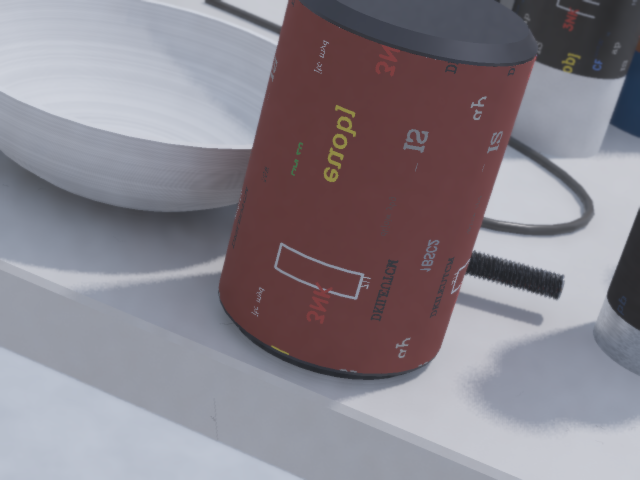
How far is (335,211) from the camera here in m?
0.40

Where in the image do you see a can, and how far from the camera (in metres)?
(372, 178), 0.395 metres

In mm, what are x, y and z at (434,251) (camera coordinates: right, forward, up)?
(33, 411, -3)

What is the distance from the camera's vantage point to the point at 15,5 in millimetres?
539

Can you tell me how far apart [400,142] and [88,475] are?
4.332ft

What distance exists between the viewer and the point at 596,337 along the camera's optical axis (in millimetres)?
492

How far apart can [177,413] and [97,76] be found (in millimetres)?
179

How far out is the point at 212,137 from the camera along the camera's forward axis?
554 mm

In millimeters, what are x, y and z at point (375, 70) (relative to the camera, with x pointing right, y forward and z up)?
(15, 383, 46)

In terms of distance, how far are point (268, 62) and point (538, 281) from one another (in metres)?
0.14

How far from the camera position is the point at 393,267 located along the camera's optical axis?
408 millimetres

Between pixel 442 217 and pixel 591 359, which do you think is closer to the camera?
pixel 442 217

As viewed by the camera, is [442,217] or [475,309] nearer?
[442,217]

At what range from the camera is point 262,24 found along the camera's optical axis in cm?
71.8

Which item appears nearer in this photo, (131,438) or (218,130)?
(218,130)

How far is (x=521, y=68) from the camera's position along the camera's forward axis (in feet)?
1.30

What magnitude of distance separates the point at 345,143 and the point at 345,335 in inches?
2.35

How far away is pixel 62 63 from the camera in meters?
0.56
